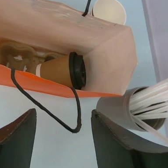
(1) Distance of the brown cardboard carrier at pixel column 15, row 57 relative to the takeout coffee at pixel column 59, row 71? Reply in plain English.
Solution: Looks like 14.1 centimeters.
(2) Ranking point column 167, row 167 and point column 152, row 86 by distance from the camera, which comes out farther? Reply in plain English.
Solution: The more distant is point column 152, row 86.
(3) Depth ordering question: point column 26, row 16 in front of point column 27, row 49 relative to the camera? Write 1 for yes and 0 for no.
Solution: 1
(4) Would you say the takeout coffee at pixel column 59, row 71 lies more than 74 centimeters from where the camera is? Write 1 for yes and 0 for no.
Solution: 0
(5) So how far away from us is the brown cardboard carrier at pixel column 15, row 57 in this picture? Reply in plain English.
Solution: About 43.5 centimeters from the camera.
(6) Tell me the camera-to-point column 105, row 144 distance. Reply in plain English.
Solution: Roughly 10.0 centimeters from the viewpoint.
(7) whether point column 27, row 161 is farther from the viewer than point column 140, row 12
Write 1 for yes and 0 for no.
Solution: 0
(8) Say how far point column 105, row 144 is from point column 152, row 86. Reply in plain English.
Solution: Around 33.4 centimeters, point to point.
